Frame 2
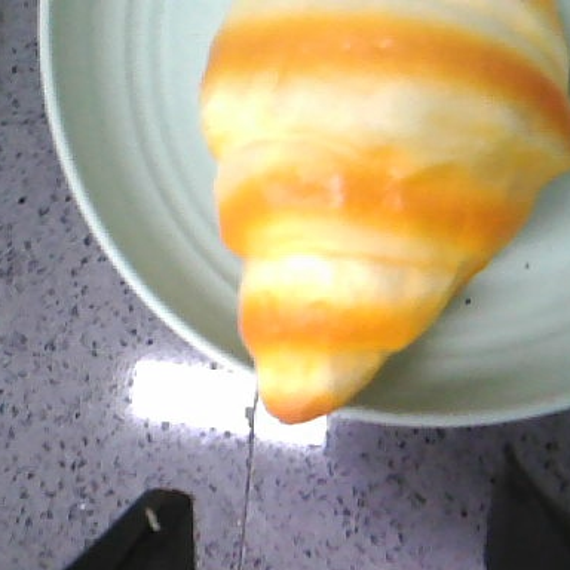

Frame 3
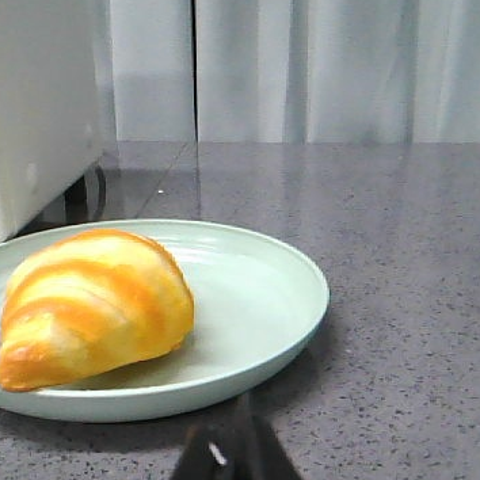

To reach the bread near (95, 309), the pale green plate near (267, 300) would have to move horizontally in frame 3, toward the left.
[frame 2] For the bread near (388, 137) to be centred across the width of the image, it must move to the left.
